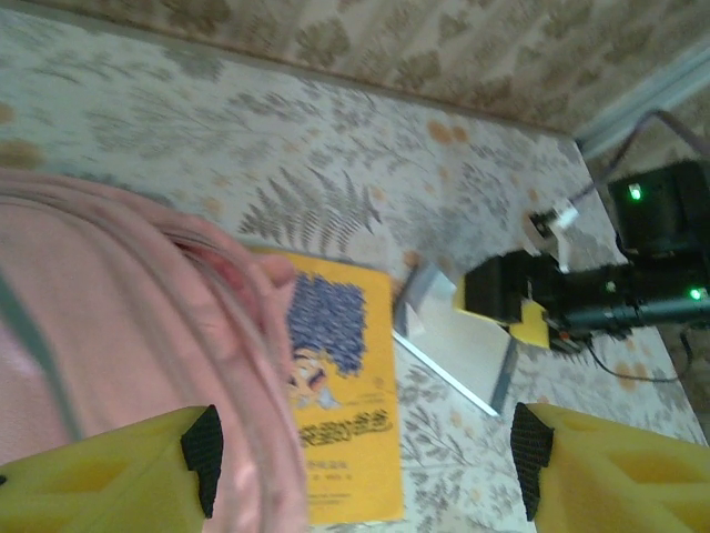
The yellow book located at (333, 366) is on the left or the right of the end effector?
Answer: left
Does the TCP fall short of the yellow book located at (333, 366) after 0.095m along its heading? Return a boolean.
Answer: True
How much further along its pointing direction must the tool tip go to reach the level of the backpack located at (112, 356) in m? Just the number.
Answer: 0.09
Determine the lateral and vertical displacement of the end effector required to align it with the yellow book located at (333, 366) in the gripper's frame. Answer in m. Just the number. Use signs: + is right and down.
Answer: [-0.02, 0.16]
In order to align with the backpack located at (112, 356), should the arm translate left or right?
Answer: left
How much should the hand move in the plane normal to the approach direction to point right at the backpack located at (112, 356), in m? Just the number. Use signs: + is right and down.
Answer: [-0.12, 0.05]
